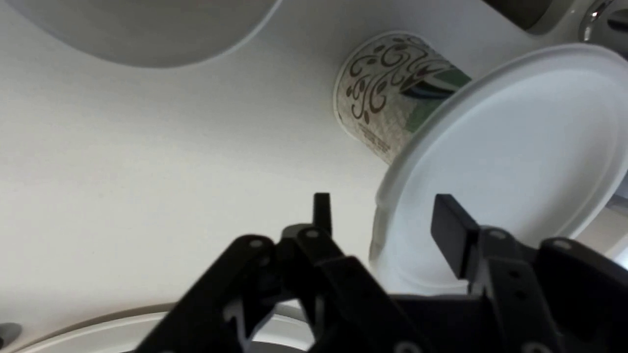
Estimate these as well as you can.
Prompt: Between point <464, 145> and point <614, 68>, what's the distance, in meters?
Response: Roughly 0.077 meters.

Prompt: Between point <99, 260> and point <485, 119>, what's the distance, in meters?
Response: Roughly 0.297 meters.

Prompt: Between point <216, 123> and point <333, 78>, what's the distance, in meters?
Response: Roughly 0.091 meters.

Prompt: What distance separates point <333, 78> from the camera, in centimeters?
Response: Roughly 26.5 centimeters.

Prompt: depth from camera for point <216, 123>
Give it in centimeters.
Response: Roughly 25.5 centimeters.

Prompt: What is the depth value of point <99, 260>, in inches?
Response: Roughly 11.5 inches.

